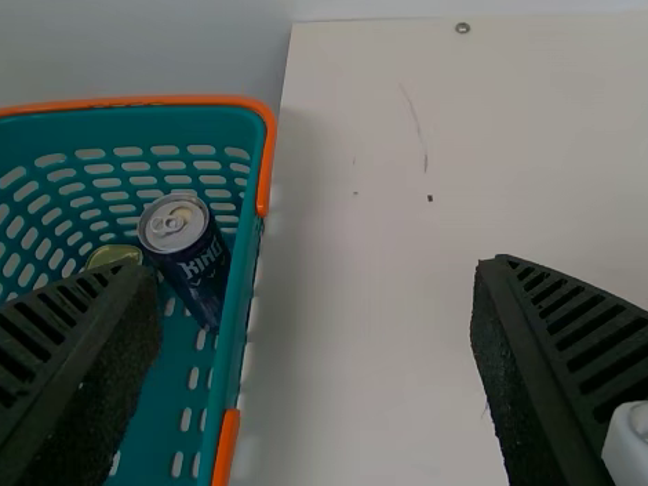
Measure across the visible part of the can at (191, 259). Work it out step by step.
Physical size ≈ 5.2 cm
Endpoints: (167, 278), (221, 237)
Apparent size = sqrt((221 - 167)^2 + (278 - 237)^2) = 68 px
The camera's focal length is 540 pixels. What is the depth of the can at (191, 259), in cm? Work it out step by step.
Depth = focal length * physical size / apparent size = 540 * 5.2 / 68 = 41.3 cm
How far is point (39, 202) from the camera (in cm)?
48.8
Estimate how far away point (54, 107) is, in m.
0.45
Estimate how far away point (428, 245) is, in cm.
39.6
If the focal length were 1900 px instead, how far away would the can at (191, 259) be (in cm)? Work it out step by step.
Depth = focal length * physical size / apparent size = 1900 * 5.2 / 68 = 145.3 cm
